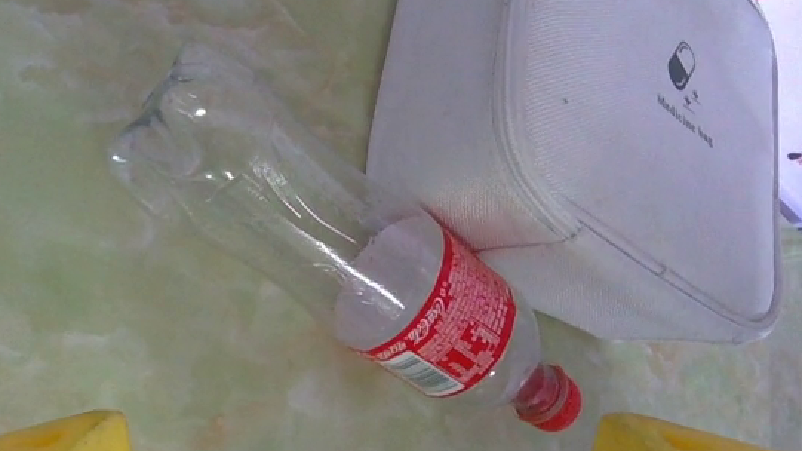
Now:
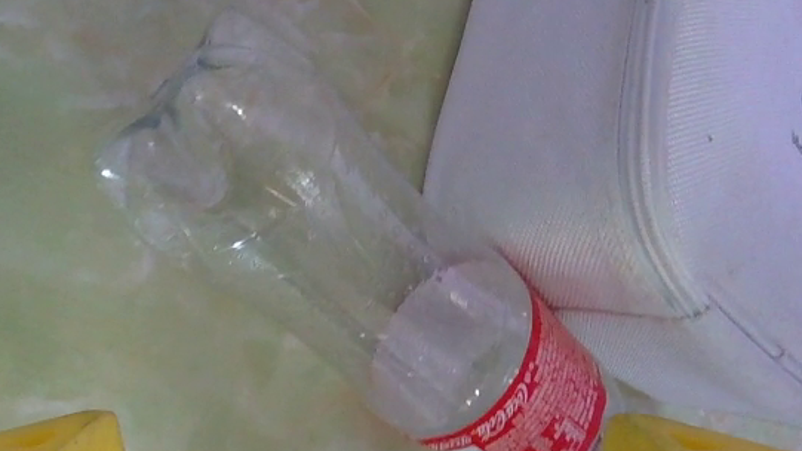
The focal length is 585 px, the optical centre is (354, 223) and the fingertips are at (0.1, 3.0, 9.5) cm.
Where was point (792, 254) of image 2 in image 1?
[664, 189]
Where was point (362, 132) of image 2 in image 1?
[298, 122]
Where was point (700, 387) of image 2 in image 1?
[599, 305]
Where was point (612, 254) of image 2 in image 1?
[500, 195]
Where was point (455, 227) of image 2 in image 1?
[392, 194]
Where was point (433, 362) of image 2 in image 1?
[372, 290]
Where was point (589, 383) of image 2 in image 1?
[499, 300]
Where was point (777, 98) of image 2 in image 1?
[639, 68]
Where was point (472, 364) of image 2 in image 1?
[400, 287]
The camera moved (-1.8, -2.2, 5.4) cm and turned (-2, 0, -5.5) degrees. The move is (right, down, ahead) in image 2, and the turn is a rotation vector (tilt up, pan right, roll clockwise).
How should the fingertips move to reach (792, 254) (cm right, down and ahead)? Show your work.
Same point in image 1: (664, 189)
Lens distortion: small
Corrected for the turn = (664, 189) rotated by (2, 0, 5.5) degrees = (667, 198)
Shift in x = 667 - 792 = -125 px
Pixels from centre = 667 - 354 = 313 px
Depth = (focal length * move right - pixels from centre * move ahead) / shift = (585 * (-1.8) - 313 * 5.4) / (-125) = (-1053 - 1690.2) / (-125) = -2743.2 / (-125) = 21.9 cm
Right of the camera: about 16.6 cm
Down from the camera: about 1.2 cm
From the fingertips = (right, down, depth) - fingertips = (16.6, 1.2, 21.9) - (0.1, 3.0, 9.5) = (16.5, -1.8, 12.4) cm
Between the fingers? no
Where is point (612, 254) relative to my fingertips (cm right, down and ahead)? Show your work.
Same point in image 1: (500, 195)
Lens distortion: small
Corrected for the turn = (500, 195) rotated by (2, 0, 5.5) degrees = (503, 189)
Shift in x = 503 - 612 = -109 px
Pixels from centre = 503 - 354 = 149 px
Depth = (focal length * move right - pixels from centre * move ahead) / shift = (585 * (-1.8) - 149 * 5.4) / (-109) = (-1053 - 804.6) / (-109) = -1857.6 / (-109) = 17.0 cm
Right of the camera = (x - centre x) * depth / focal length = (612 - 354) * 17.0 / 585 = 7.5 cm
Down from the camera = (y - centre y) * depth / focal length = (254 - 223) * 17.0 / 585 = 0.9 cm
From the fingertips = (right, down, depth) - fingertips = (7.5, 0.9, 17.0) - (0.1, 3.0, 9.5) = (7.4, -2.1, 7.5) cm
Between the fingers? no
